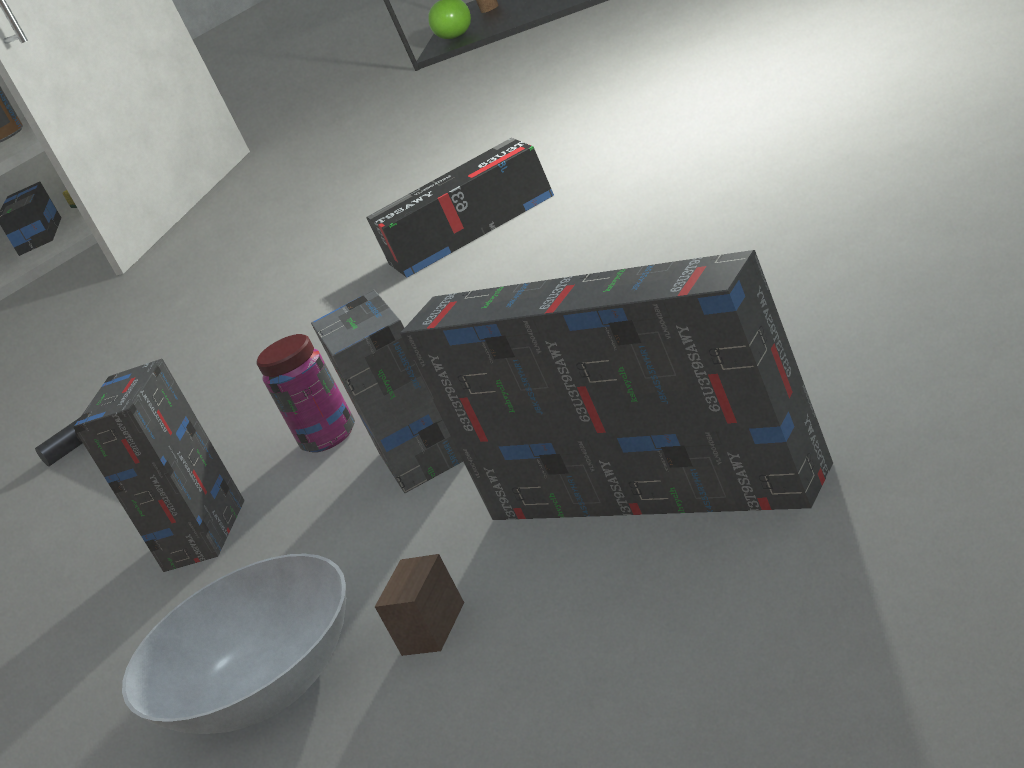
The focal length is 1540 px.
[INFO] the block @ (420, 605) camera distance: 1.13 meters.
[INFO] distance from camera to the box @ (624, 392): 1.13 meters.
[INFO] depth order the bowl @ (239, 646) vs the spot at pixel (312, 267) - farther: The spot at pixel (312, 267).
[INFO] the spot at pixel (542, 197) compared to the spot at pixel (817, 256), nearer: The spot at pixel (817, 256).
